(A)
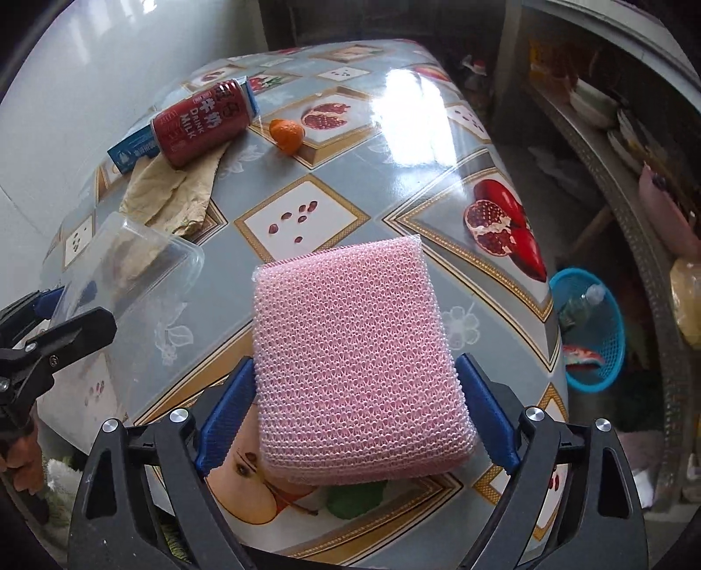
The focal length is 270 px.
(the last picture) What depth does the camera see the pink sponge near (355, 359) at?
about 9.8 centimetres
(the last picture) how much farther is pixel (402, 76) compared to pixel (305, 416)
about 19.0 centimetres
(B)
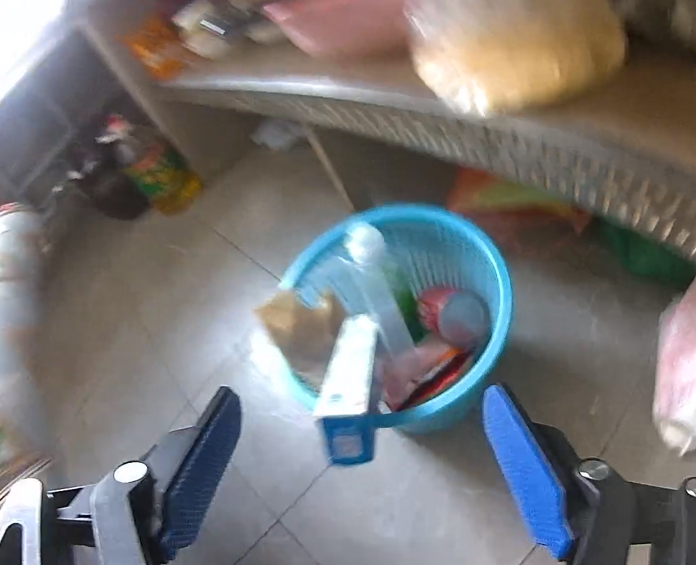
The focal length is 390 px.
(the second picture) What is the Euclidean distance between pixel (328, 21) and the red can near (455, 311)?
about 35.6 centimetres
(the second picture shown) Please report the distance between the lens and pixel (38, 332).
about 110.1 centimetres
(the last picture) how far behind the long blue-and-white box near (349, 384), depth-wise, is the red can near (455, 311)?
about 11.0 centimetres
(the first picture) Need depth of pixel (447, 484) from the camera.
about 9.4 centimetres
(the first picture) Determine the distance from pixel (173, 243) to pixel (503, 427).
about 22.6 centimetres
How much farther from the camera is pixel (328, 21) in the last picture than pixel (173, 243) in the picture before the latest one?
18.3 centimetres
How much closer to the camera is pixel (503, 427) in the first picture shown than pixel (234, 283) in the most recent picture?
76.0 centimetres
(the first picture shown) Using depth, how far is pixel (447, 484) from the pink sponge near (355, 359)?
about 7.5 centimetres
